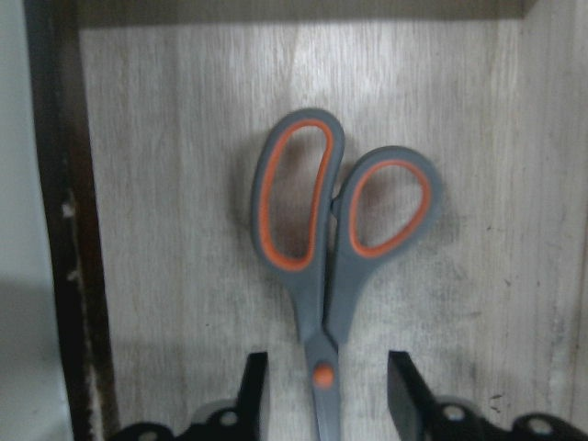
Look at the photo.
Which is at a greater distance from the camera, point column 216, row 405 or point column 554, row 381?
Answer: point column 554, row 381
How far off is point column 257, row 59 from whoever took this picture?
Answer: 18.2 cm
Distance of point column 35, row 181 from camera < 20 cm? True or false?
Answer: true
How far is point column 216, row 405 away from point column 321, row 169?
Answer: 10.5 cm
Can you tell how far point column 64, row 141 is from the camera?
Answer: 11.3 cm
